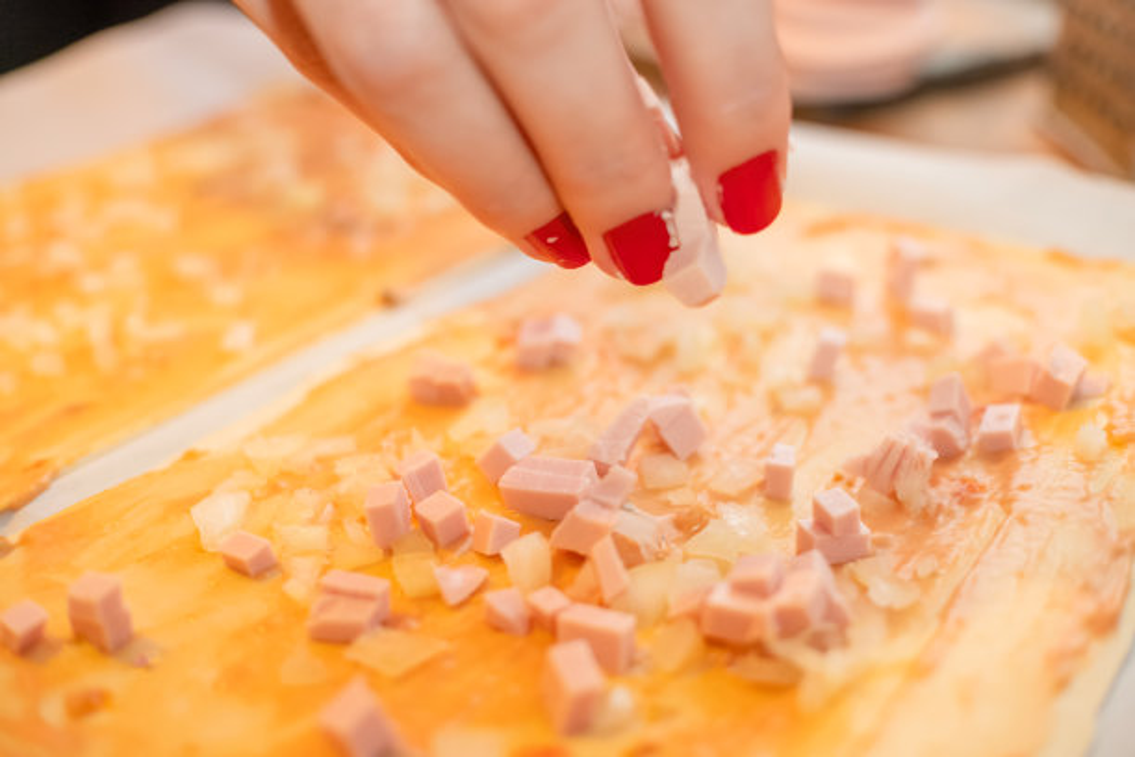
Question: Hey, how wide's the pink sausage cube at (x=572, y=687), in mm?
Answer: About 8 mm.

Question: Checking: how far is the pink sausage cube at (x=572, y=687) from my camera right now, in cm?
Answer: About 19.0 cm.

